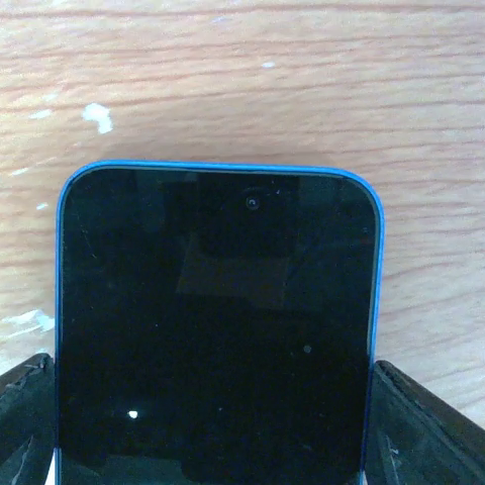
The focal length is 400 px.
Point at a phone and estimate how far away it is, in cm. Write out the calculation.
Pixel: (218, 285)
Endpoints: (59, 322), (375, 325)
Apparent size = sqrt((375 - 59)**2 + (325 - 322)**2) = 316 px
Physical size ~ 6.9 cm
Distance from the camera = focal length * physical size / apparent size = 400 * 6.9 / 316 = 8.7 cm
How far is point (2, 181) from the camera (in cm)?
9.7
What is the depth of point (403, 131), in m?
0.09
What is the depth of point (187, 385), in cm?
8.5
